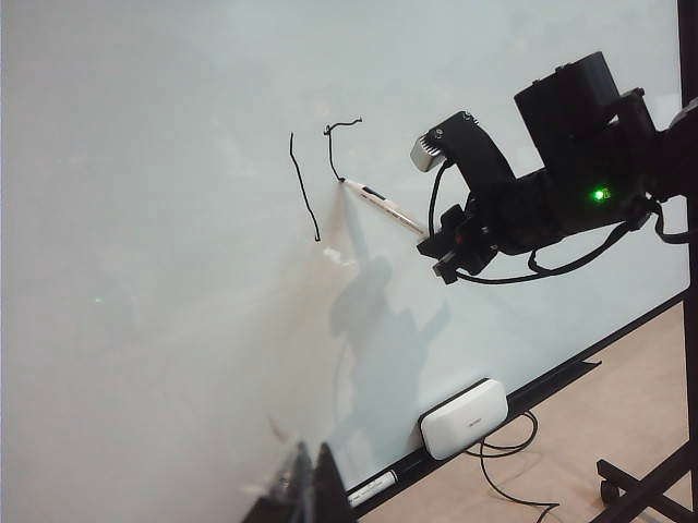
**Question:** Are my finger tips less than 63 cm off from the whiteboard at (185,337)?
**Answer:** yes

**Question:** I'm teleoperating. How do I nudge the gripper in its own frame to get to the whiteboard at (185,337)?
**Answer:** 16.6 cm to the left, 22.5 cm down and 33.0 cm forward

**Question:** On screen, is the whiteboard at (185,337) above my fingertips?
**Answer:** yes

